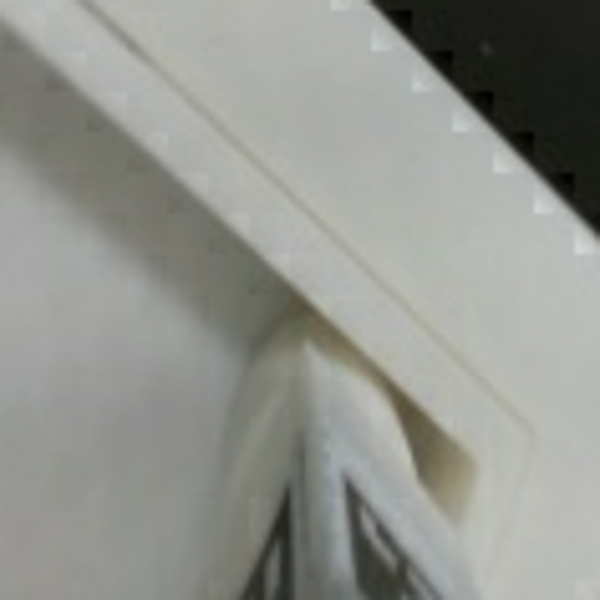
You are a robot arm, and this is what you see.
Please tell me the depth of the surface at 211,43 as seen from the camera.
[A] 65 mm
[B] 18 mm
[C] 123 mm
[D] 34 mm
C
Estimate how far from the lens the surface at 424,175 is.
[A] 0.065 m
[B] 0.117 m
B
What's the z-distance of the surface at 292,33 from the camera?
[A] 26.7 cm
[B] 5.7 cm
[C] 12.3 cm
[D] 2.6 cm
C
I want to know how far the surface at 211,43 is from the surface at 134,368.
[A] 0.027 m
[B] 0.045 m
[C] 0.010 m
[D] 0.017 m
B
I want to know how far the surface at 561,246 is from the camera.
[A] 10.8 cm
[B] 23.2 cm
A
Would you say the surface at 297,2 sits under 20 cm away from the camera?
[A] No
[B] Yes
B
